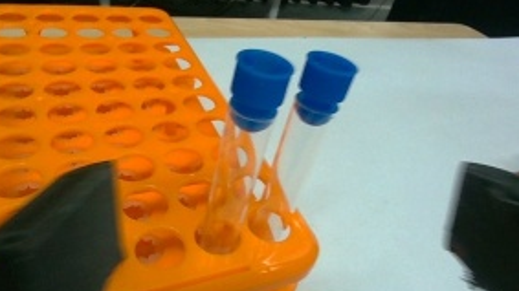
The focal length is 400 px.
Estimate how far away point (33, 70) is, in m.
0.22
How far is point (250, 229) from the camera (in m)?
0.16
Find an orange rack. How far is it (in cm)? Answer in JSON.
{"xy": [94, 90], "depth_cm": 21.9}
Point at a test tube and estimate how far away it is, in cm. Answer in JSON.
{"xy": [265, 70], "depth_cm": 10.8}
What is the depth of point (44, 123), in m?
0.18
